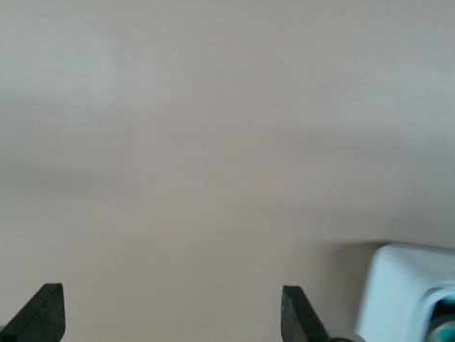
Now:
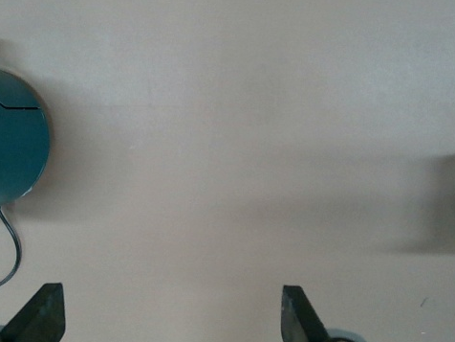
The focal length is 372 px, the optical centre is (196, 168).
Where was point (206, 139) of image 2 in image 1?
[26, 174]
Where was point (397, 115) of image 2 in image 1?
[283, 175]
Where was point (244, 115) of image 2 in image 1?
[76, 149]
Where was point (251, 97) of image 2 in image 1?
[87, 126]
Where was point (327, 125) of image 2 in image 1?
[186, 176]
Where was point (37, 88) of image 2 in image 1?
out of view
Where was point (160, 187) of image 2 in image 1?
out of view
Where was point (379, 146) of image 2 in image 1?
[254, 213]
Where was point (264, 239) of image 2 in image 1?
[94, 311]
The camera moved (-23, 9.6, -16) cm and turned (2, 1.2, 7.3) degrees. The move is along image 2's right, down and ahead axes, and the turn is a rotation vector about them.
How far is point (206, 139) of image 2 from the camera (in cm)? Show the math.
Match in image 1: (26, 174)
Lens distortion: small
With the camera's turn undone = (26, 174) rotated by (-2, -1.2, -7.3) degrees = (19, 209)
Shift in x = 19 - 206 = -187 px
Pixels from centre = 19 - 196 = -177 px
Depth = (focal length · move right - pixels from centre · move ahead) / shift = (372 · (-23) - (-177) · (-16)) / (-187) = (-8556 - 2832) / (-187) = -11388 / (-187) = 60.9 cm
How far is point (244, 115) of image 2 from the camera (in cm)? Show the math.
Match in image 1: (76, 149)
Lens distortion: small
With the camera's turn undone = (76, 149) rotated by (-2, -1.2, -7.3) degrees = (67, 178)
Shift in x = 67 - 244 = -177 px
Pixels from centre = 67 - 196 = -129 px
Depth = (focal length · move right - pixels from centre · move ahead) / shift = (372 · (-23) - (-129) · (-16)) / (-177) = (-8556 - 2064) / (-177) = -10620 / (-177) = 60.0 cm
